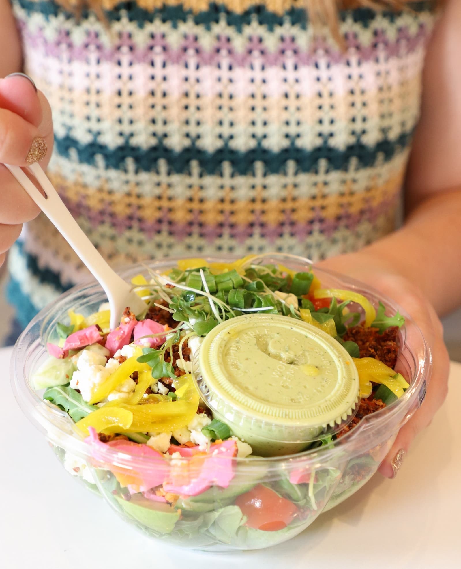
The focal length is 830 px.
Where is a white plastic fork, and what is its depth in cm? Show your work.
Position in the image: (80, 243)
Edges: (6, 164), (134, 313)
Size in the image = sqrt((134 - 6)**2 + (313 - 164)**2) = 196 px
Real size ~ 9.9 cm
Depth = focal length * real size / size in the image = 830 * 9.9 / 196 = 41.9 cm
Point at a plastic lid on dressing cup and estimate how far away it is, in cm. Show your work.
Position in the image: (277, 382)
Edges: (199, 353), (355, 409)
Size in the image = sqrt((355 - 199)**2 + (409 - 353)**2) = 166 px
Real size ~ 7.2 cm
Depth = focal length * real size / size in the image = 830 * 7.2 / 166 = 36.0 cm
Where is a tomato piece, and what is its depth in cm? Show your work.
Position in the image: (266, 509)
Edges: (236, 499), (292, 518)
Size in the image = sqrt((292 - 236)**2 + (518 - 499)**2) = 59 px
Real size ~ 2.5 cm
Depth = focal length * real size / size in the image = 830 * 2.5 / 59 = 35.2 cm
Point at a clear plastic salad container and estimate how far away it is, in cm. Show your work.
Position in the image: (250, 477)
Edges: (25, 414), (384, 454)
Size in the image = sqrt((384 - 25)**2 + (454 - 414)**2) = 361 px
Real size ~ 15.3 cm
Depth = focal length * real size / size in the image = 830 * 15.3 / 361 = 35.2 cm
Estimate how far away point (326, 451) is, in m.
0.340
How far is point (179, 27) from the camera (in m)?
0.553
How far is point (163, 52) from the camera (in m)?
0.558
